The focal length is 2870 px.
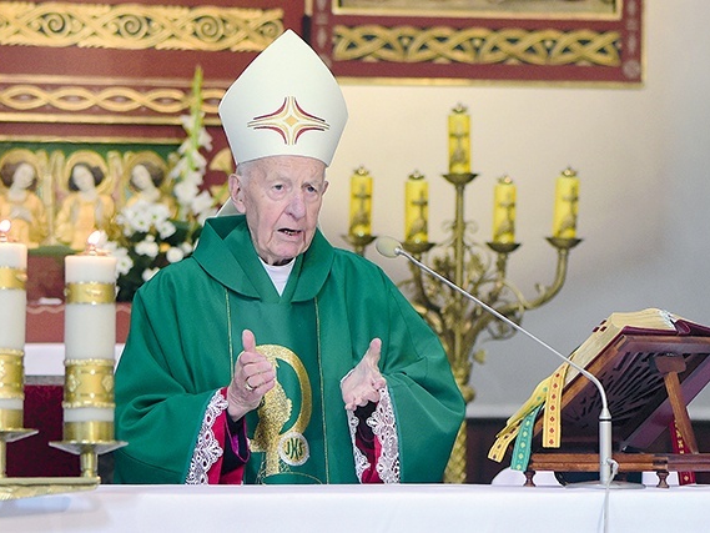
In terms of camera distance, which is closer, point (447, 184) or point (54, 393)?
point (54, 393)

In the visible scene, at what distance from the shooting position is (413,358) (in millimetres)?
6909

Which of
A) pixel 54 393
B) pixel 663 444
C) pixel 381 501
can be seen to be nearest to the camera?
pixel 381 501

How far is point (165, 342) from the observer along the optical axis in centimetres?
670

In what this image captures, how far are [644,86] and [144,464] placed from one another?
17.8ft

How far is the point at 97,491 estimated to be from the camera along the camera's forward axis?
199 inches

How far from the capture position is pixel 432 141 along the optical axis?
11159 millimetres

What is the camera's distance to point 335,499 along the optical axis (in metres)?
5.07

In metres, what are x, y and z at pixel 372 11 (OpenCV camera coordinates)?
(0.07, -0.99, 11.14)

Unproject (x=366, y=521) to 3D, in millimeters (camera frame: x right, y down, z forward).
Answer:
(20, 449, 5073)

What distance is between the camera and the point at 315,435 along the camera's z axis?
22.2ft

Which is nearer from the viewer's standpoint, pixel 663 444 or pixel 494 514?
pixel 494 514

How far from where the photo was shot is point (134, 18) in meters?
10.8

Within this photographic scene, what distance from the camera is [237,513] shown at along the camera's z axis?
16.5 feet

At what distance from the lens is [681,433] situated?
5.87m

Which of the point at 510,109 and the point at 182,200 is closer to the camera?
the point at 182,200

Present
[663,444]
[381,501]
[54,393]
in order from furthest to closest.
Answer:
1. [663,444]
2. [54,393]
3. [381,501]

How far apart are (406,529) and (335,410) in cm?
174

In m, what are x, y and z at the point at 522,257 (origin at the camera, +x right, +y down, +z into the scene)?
(0.65, -0.03, 11.24)

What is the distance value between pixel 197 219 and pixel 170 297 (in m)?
2.58

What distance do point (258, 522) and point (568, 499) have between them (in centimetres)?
56

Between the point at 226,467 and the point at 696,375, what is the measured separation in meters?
1.05

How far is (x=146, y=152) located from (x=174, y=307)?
3860mm
